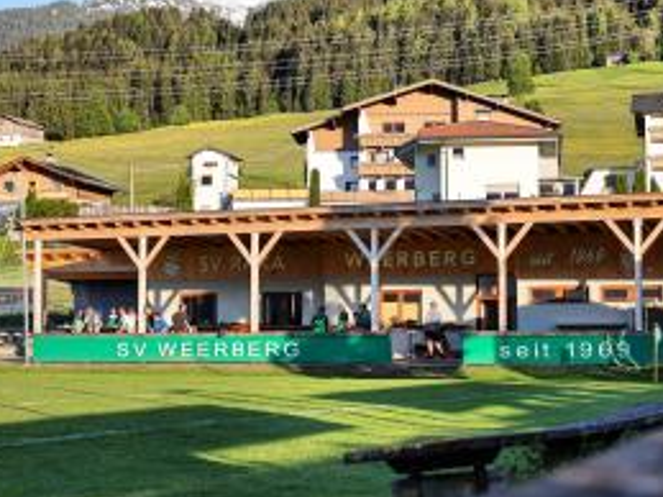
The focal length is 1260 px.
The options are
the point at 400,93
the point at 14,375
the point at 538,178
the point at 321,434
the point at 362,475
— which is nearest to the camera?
the point at 362,475

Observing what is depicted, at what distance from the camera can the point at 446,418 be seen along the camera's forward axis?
14.6 meters

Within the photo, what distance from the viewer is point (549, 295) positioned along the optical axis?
3610 centimetres

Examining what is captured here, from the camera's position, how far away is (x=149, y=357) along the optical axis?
32.2 m

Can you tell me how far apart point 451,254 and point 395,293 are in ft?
6.95

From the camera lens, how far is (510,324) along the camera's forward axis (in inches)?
1453

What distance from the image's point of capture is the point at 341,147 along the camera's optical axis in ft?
234

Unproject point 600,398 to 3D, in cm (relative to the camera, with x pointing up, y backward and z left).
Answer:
(-222, -1847, -398)

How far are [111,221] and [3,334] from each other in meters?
6.65

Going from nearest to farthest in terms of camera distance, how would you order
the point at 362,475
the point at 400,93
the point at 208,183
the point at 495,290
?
the point at 362,475 < the point at 495,290 < the point at 400,93 < the point at 208,183

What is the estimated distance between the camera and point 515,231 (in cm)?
3556

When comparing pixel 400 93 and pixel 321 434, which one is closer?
pixel 321 434

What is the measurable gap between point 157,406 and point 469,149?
117ft

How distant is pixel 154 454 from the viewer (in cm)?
1108

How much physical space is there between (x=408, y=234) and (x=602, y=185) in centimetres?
2176

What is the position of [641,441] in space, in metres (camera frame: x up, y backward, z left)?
(-0.24, -1.51, -0.38)

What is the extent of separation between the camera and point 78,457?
430 inches

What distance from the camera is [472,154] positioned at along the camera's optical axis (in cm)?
5155

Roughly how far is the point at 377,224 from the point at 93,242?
36.2 ft

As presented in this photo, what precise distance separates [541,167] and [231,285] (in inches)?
703

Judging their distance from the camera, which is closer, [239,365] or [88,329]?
[239,365]

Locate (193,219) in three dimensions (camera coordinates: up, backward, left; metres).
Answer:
(0.86, -37.20, 4.00)

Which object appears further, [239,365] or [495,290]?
[495,290]
